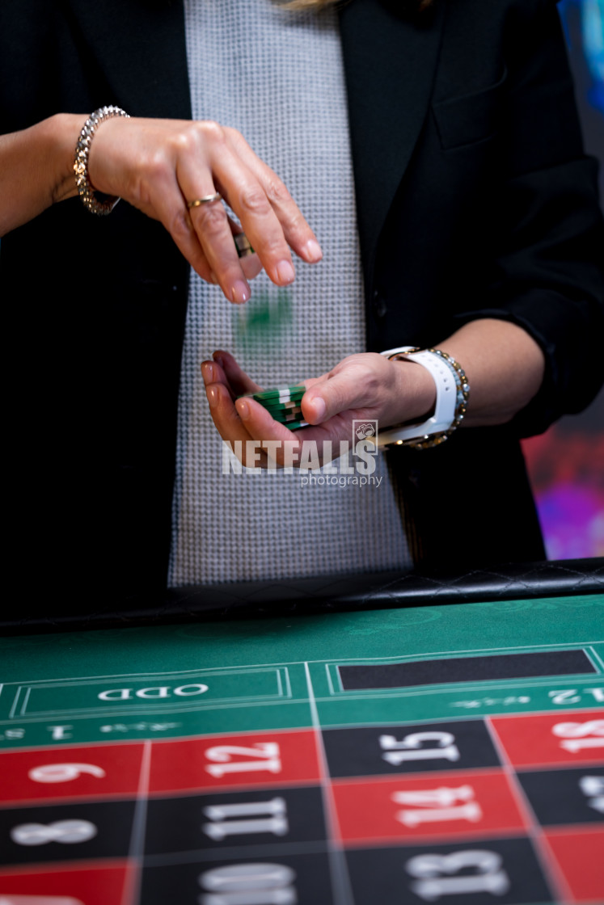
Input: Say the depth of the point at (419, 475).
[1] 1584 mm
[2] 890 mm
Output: [2]
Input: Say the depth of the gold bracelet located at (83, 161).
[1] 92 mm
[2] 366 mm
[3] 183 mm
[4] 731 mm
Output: [4]
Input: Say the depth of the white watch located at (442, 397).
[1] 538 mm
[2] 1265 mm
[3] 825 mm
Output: [3]
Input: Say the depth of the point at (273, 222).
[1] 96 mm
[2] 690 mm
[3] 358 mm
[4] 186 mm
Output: [2]
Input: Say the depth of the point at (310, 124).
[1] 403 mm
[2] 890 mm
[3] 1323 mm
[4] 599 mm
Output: [2]
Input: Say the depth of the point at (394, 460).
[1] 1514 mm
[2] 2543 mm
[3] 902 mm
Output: [3]
